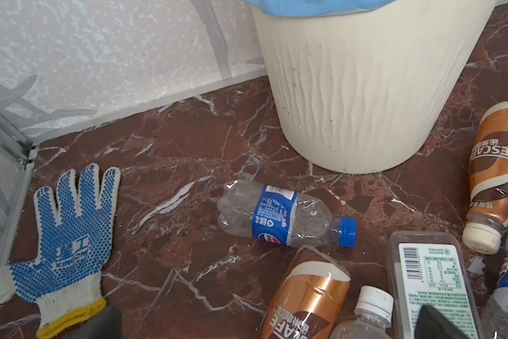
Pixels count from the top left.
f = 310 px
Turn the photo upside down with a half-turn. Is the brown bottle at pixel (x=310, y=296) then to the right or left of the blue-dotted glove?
left

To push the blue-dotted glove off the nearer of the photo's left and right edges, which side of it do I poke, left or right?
right

